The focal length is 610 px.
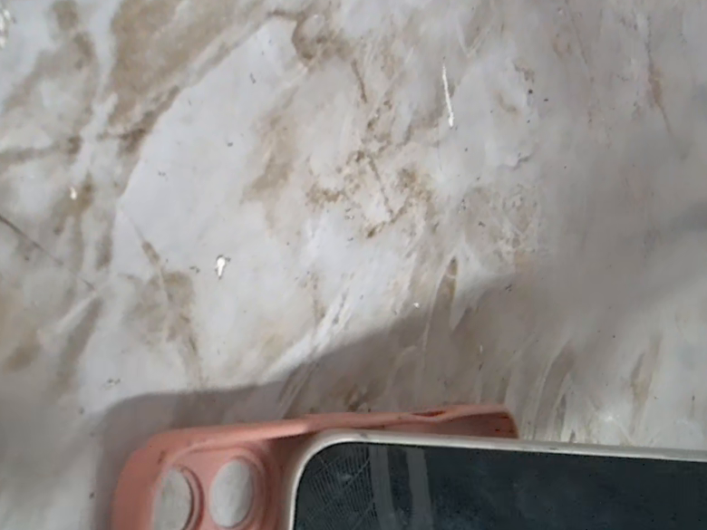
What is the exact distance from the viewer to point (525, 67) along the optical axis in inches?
10.28

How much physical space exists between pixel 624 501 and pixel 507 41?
6.16 inches

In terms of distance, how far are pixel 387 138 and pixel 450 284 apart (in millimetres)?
49

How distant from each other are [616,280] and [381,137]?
0.184m

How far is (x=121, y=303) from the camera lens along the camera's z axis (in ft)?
0.361

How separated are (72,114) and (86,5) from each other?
20 millimetres

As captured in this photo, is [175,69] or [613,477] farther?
[613,477]

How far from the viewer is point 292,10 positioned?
0.158m

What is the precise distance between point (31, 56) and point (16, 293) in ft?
0.127

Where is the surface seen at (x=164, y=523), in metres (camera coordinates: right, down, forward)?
(-0.035, 0.045, 0.105)

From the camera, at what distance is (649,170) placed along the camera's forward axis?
37.3 centimetres

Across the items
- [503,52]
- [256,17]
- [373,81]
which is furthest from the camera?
[503,52]

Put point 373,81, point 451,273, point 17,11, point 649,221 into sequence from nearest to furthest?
point 17,11
point 373,81
point 451,273
point 649,221

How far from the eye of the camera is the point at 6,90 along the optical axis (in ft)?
0.317

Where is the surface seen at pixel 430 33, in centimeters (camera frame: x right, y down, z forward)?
(1.9, -6.4, 20.9)

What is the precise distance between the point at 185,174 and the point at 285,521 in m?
0.070

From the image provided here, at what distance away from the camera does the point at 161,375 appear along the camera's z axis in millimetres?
116

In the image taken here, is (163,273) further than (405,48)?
No

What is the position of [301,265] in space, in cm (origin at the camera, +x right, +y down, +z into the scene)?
(-1.4, 0.0, 15.2)

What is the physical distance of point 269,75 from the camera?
150 millimetres

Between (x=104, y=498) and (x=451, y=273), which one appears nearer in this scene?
(x=104, y=498)

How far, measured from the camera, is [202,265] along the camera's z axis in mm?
127

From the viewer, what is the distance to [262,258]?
0.465ft
